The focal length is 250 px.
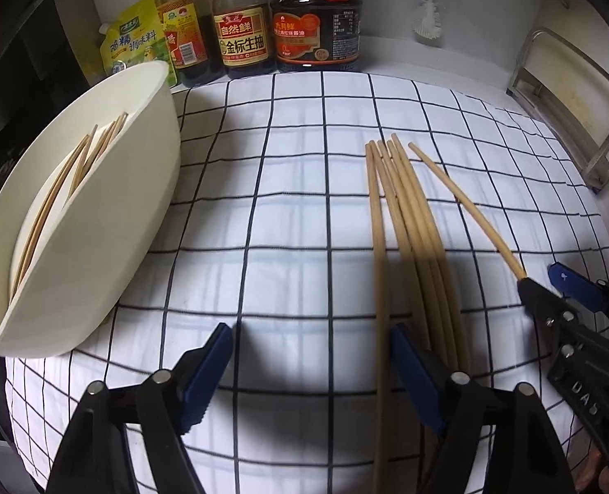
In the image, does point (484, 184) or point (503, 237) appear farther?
point (484, 184)

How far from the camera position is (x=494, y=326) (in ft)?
0.370

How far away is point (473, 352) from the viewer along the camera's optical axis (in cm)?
10.8

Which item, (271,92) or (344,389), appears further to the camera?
(271,92)

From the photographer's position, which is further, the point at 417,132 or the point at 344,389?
the point at 417,132

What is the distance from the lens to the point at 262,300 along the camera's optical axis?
0.129 meters

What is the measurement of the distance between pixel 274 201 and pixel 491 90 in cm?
40.5

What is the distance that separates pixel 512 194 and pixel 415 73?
0.226 metres

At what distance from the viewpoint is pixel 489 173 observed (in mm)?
167

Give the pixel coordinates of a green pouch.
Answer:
[135, 39]

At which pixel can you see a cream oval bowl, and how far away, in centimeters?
(119, 216), 9.9 centimeters

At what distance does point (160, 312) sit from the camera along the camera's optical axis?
0.128 metres

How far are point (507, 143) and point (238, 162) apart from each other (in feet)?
0.856

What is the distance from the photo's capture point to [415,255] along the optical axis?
0.442 feet

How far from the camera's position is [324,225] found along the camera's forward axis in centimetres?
14.9

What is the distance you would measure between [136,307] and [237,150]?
0.454 feet

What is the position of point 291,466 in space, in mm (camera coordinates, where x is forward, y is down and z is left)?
(87, 106, 7)

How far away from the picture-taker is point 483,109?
19.7 cm

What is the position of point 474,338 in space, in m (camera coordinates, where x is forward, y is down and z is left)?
(0.111, 0.051, -0.096)
